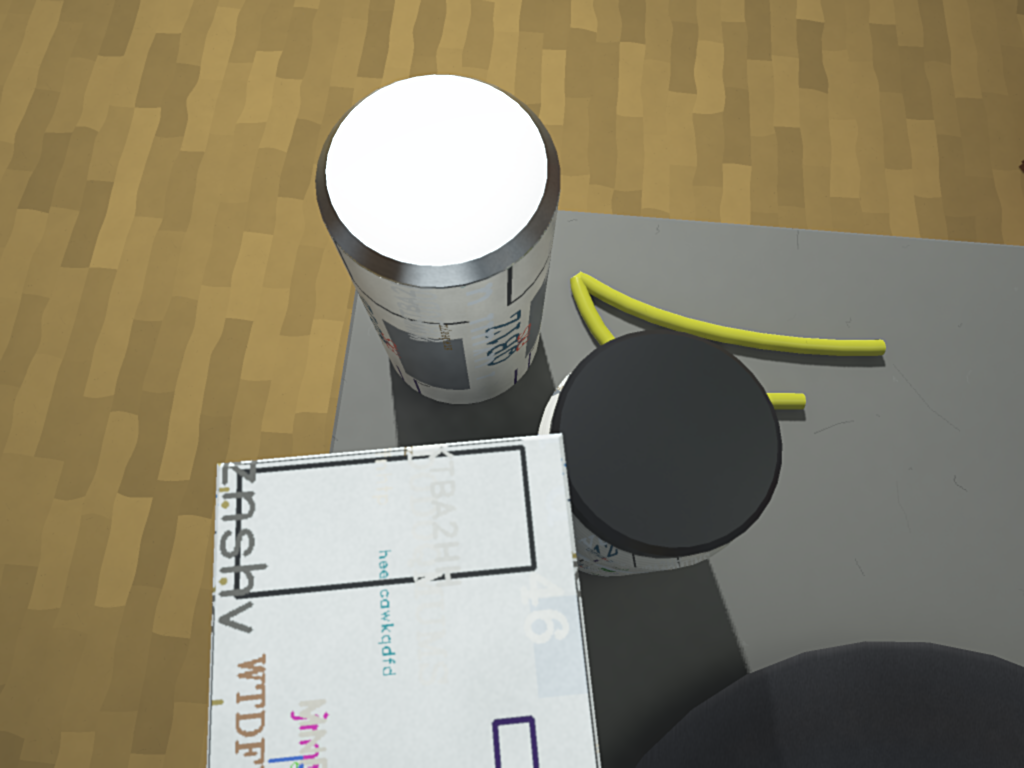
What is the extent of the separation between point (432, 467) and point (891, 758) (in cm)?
22.8

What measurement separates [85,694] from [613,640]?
1032 mm

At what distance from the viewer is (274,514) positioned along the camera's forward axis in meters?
0.11

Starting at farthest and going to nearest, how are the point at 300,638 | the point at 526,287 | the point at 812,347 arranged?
the point at 812,347, the point at 526,287, the point at 300,638

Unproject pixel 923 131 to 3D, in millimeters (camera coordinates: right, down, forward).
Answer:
(778, -477, 1279)

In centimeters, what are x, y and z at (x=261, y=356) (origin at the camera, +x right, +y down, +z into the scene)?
(-41.8, -4.6, 113.0)

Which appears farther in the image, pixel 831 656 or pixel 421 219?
pixel 831 656

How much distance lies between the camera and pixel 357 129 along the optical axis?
18.1cm

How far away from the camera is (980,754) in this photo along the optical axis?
0.24 meters

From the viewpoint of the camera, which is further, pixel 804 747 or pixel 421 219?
pixel 804 747

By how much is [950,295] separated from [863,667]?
170 millimetres

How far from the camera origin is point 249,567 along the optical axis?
111 mm

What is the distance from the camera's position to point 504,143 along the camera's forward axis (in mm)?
181

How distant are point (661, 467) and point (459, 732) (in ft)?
0.28

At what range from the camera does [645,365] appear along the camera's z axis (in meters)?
0.17

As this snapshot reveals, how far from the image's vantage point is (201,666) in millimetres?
989

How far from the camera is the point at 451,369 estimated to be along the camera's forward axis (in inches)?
9.33

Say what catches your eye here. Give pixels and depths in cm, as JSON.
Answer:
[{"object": "can", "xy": [445, 228], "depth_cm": 17.3}]
